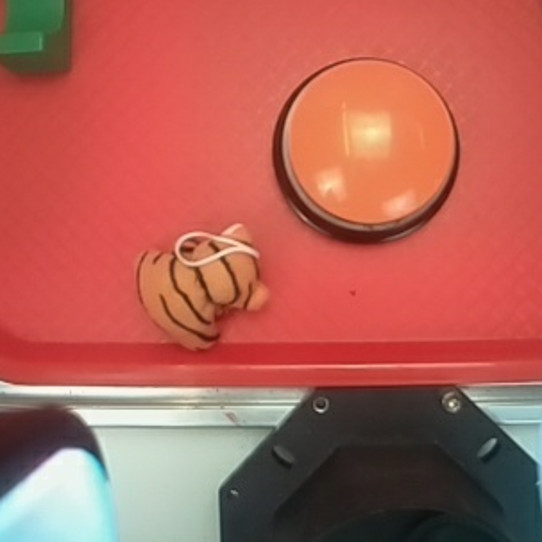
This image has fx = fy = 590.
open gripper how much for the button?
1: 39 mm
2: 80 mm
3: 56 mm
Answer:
2
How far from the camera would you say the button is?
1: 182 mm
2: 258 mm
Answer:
2
